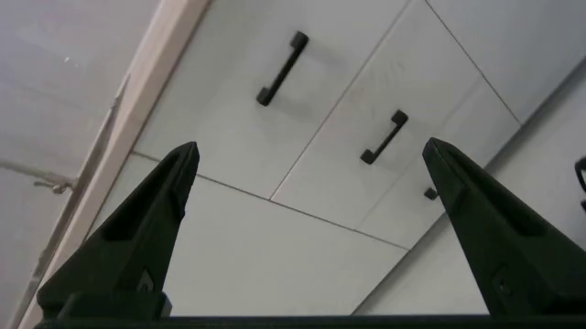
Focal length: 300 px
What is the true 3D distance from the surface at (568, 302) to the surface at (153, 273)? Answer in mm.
103
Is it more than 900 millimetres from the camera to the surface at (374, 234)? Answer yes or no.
no
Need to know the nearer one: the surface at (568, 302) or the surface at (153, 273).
surface at (568, 302)
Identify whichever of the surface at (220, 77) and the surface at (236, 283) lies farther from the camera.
surface at (236, 283)
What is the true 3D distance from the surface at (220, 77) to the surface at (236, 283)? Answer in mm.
364
